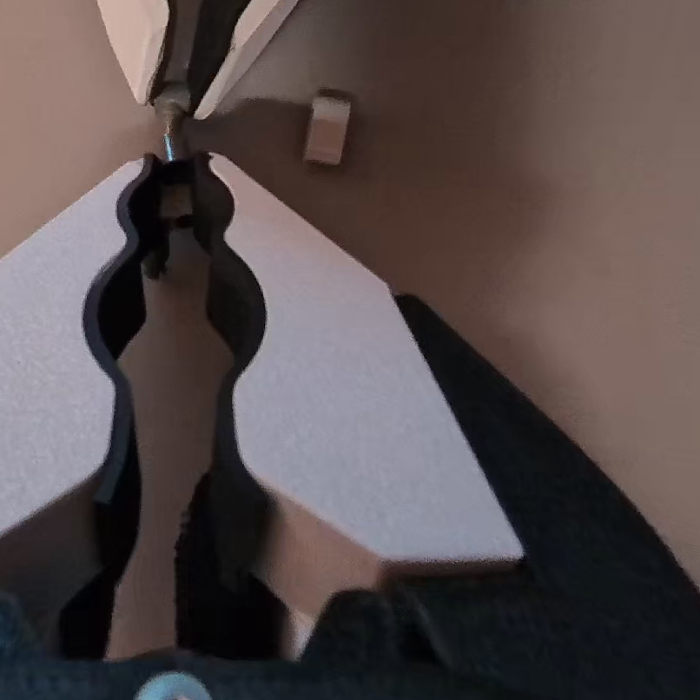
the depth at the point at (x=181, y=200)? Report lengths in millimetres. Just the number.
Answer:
142
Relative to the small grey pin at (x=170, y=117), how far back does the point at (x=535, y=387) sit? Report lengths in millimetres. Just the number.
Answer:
30
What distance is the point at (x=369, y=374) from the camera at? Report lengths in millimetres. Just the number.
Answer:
87
